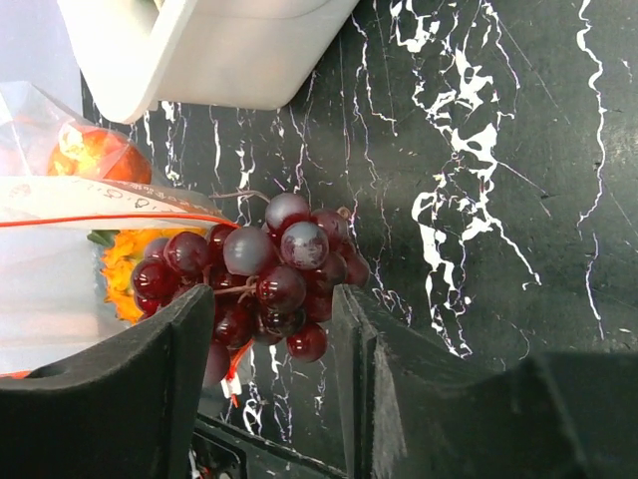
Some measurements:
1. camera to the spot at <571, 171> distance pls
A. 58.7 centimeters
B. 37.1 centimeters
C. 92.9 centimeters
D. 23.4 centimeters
D. 23.4 centimeters
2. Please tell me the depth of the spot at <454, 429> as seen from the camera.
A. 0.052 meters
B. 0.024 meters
A. 0.052 meters
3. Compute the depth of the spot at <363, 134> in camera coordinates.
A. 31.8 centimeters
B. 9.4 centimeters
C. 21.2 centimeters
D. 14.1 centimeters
A. 31.8 centimeters
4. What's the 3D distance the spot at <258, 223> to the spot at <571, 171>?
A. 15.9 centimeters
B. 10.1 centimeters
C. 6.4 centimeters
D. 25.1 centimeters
D. 25.1 centimeters
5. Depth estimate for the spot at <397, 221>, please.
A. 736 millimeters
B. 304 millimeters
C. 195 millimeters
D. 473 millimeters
B. 304 millimeters
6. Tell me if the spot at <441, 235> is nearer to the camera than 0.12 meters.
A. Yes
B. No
B. No
